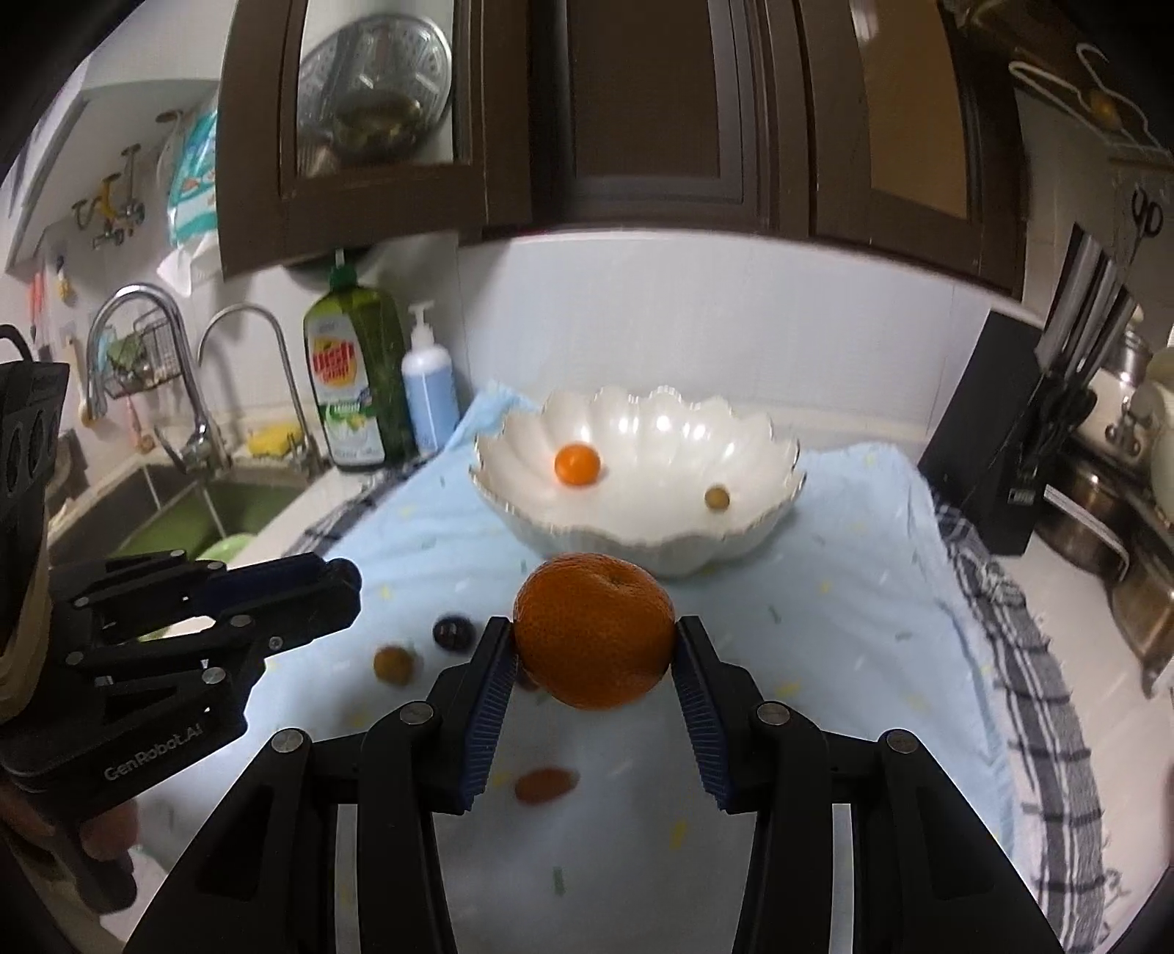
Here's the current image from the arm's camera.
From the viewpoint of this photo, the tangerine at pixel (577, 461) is 42.7cm away.
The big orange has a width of 4.1cm.
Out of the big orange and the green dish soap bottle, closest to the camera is the big orange.
